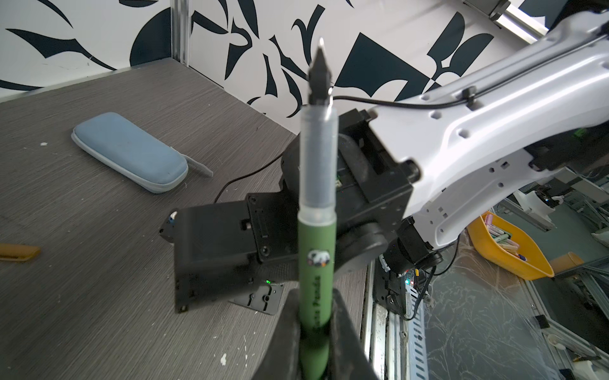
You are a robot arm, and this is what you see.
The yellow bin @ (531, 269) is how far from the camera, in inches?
approx. 24.7 in
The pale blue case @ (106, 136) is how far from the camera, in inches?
approx. 13.7 in
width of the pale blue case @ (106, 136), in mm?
approx. 79 mm
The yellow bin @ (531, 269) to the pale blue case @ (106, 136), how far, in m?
approx. 1.075 m
